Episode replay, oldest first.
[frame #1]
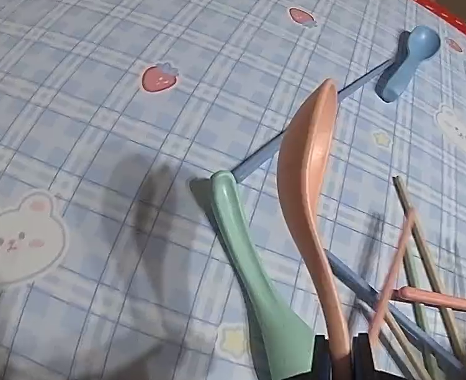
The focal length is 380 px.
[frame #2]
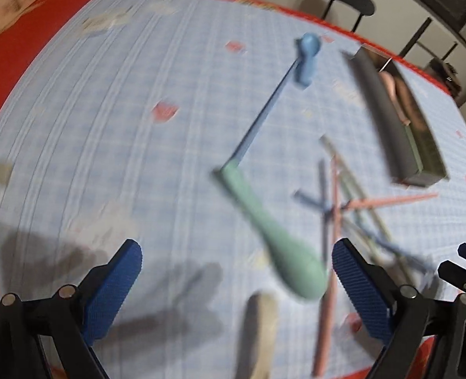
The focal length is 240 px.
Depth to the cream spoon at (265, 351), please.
15.1 cm

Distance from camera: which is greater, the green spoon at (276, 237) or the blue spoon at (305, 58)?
the blue spoon

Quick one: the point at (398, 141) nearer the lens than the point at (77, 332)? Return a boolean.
false

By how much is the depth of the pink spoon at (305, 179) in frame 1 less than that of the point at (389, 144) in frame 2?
18.5 cm

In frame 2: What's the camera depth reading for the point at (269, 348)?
15.3 cm

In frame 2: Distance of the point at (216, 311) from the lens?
17.4 cm

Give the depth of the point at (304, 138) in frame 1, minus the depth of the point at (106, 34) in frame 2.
-15.3 cm

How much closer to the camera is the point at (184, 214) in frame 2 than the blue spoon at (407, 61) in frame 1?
12.0 cm

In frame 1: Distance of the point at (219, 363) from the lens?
17.9 cm

